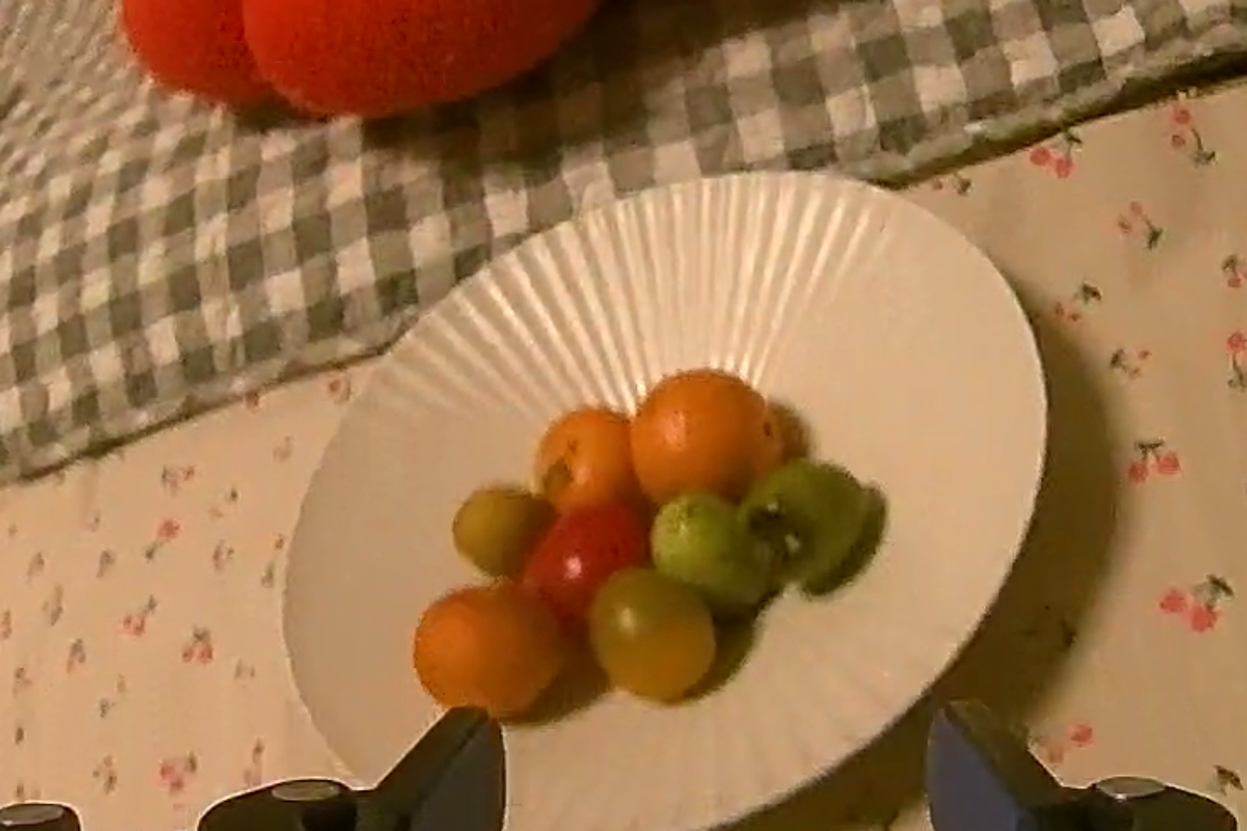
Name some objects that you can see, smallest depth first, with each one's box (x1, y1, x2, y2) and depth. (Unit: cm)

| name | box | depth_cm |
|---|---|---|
| green tomato | [586, 568, 717, 704] | 29.7 |
| orange fruit | [411, 581, 569, 719] | 29.8 |
| green tomato | [742, 459, 883, 595] | 30.1 |
| green tomato | [651, 493, 781, 615] | 31.0 |
| red tomato | [520, 501, 649, 629] | 32.3 |
| orange fruit | [630, 369, 785, 505] | 32.9 |
| green tomato | [452, 486, 554, 579] | 34.0 |
| orange fruit | [532, 406, 637, 513] | 34.9 |

